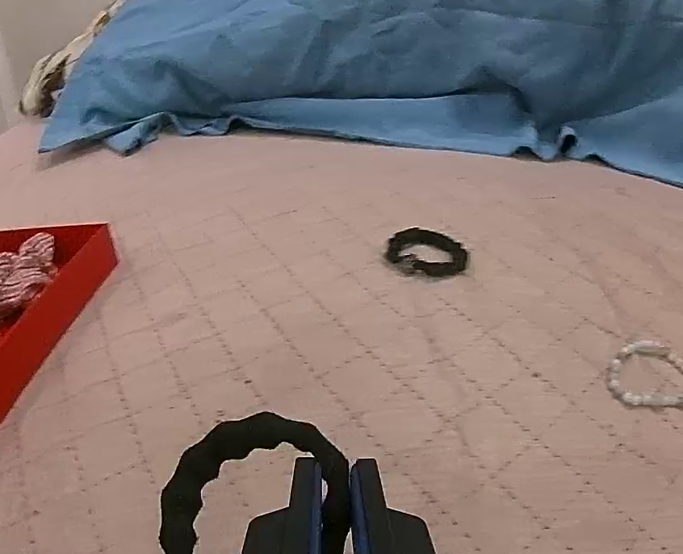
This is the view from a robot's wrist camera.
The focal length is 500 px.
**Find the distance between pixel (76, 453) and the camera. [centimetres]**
approximately 21.3 centimetres

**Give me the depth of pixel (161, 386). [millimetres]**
approximately 255 millimetres

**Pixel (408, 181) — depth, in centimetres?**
approximately 46.4 centimetres

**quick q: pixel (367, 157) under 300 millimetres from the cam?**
no

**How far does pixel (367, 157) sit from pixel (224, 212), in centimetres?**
approximately 17.4 centimetres

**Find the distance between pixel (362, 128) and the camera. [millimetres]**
approximately 579 millimetres

